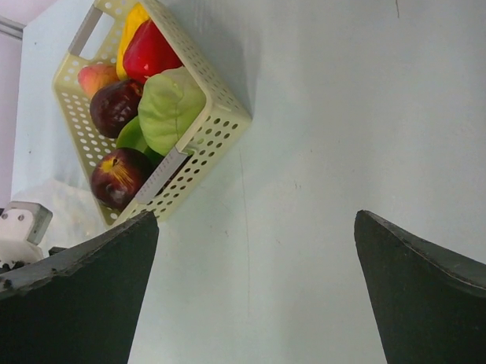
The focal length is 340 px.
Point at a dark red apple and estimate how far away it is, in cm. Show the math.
Location: (120, 174)
Edge pixels: (100, 201), (138, 151)
Size in pixels = sqrt((138 - 100)**2 + (201 - 151)**2) = 63 px
True size ~ 7.2 cm
Distance from the camera = focal length * true size / size in pixels = 340 * 7.2 / 63 = 38.9 cm
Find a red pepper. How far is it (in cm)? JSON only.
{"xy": [150, 57], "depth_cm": 41.6}
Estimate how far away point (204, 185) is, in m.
0.426
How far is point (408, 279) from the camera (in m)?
0.096
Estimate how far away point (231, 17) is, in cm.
42.8
